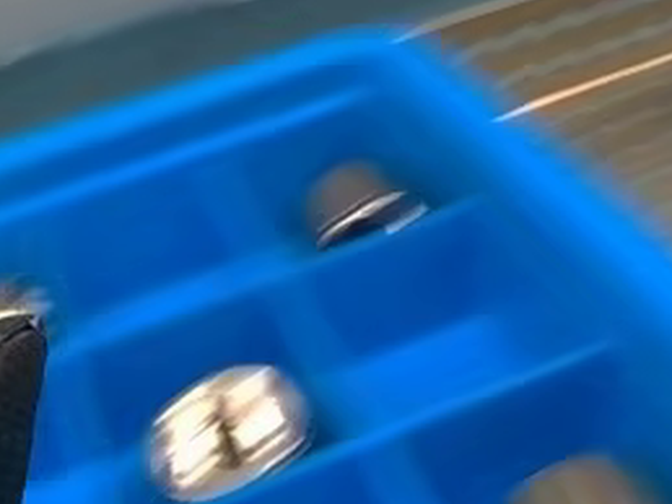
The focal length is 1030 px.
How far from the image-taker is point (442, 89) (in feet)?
0.912

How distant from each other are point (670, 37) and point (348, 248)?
286 millimetres

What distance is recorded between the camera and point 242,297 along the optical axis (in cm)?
25.9

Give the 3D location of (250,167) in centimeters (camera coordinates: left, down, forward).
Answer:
(2.5, -2.4, 29.5)

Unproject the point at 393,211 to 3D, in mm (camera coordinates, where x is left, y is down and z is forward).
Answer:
(-15, -11, 287)

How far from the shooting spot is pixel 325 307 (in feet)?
0.867

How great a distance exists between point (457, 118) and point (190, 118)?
73 mm

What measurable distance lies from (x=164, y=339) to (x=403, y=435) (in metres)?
0.070

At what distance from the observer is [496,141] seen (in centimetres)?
25.7

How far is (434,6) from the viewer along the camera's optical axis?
19.40 inches

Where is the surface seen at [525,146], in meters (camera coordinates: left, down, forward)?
(-0.046, -0.026, 0.254)

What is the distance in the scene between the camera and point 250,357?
26.6 centimetres

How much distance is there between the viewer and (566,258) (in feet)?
0.759

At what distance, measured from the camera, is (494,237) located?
0.862 feet

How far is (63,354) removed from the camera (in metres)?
0.257
